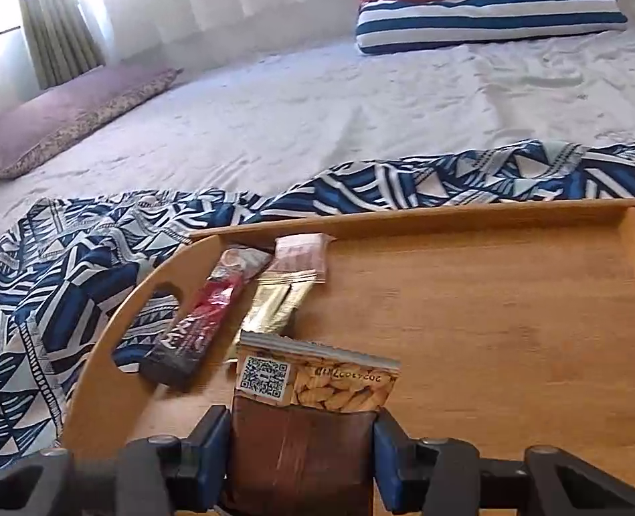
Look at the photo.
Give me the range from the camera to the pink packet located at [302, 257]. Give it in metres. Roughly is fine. 0.34 metres
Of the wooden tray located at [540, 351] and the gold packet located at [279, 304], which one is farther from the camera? the gold packet
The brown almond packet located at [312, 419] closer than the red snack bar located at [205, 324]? yes
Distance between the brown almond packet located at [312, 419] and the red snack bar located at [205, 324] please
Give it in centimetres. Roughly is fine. 21 centimetres
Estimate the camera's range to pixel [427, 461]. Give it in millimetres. 89 millimetres
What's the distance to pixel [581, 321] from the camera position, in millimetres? 254 millimetres
